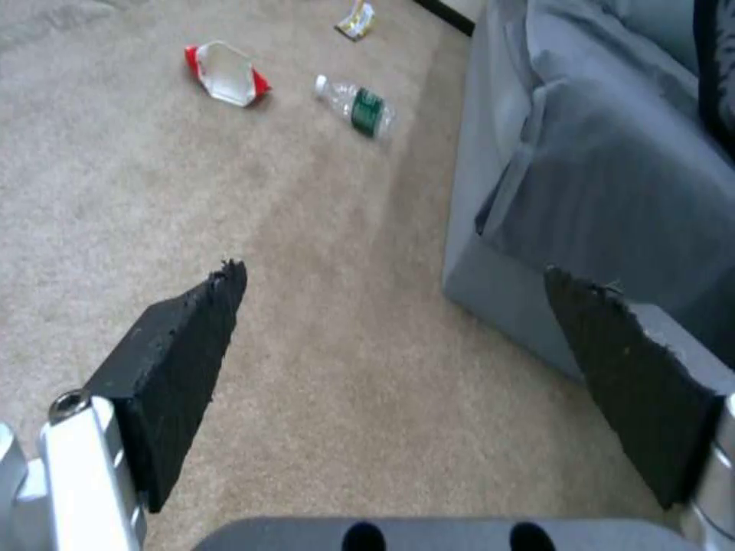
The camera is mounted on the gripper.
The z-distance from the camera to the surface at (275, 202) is 579 millimeters.
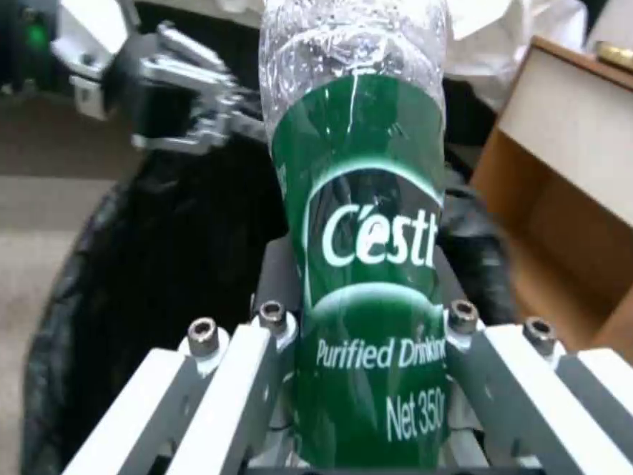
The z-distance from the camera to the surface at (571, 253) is 984 millimeters.
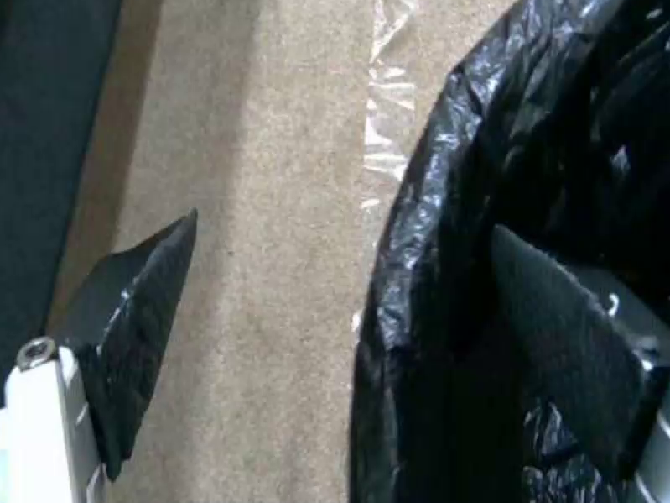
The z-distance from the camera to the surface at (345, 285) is 394 millimeters.
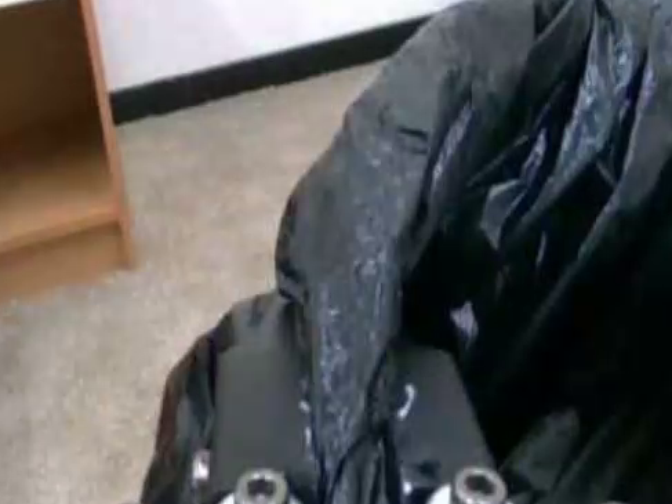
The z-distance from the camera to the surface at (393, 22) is 1366 millimeters.
